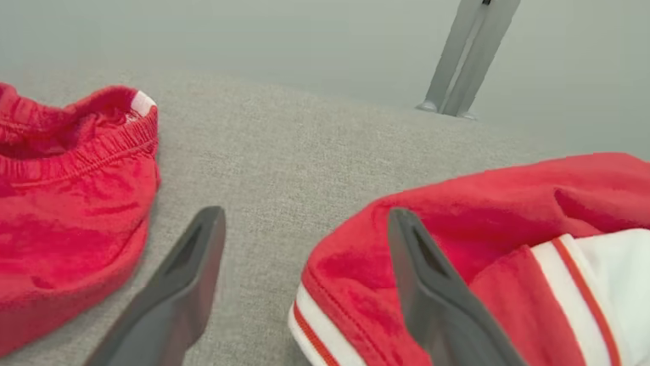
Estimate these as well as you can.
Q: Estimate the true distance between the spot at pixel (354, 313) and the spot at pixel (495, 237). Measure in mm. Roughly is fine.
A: 75 millimetres
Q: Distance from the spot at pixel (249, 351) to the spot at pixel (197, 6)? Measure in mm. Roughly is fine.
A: 605 millimetres
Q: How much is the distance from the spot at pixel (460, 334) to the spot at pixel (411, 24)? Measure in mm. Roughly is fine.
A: 652 millimetres
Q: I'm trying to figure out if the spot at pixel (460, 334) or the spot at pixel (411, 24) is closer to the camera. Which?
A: the spot at pixel (460, 334)
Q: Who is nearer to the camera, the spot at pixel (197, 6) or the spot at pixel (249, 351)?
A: the spot at pixel (249, 351)
